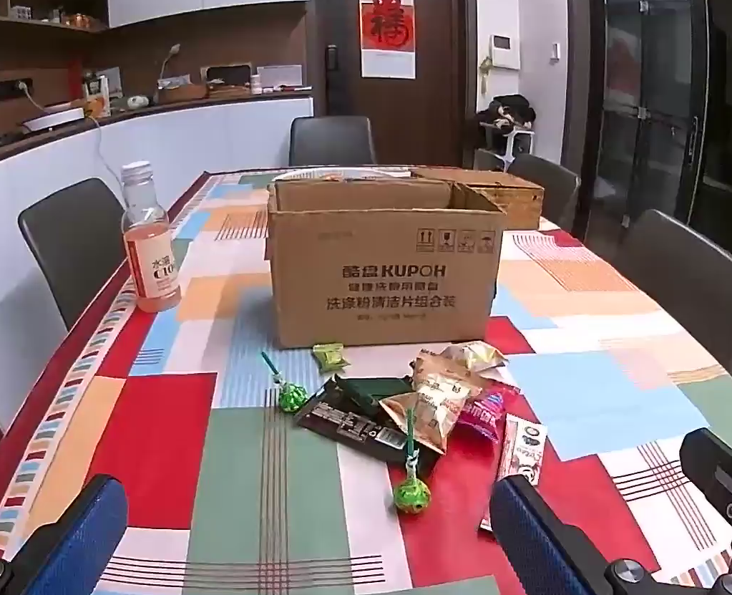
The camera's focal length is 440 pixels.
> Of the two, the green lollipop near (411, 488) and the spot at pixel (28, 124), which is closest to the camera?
green lollipop near (411, 488)
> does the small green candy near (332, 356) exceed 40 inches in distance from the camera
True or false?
false
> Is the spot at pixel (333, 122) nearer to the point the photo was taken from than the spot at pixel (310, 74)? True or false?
true
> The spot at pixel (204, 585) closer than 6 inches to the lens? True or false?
false
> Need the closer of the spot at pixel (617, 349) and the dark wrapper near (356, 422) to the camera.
dark wrapper near (356, 422)
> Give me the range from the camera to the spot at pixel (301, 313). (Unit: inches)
17.3
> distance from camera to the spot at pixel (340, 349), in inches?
17.7
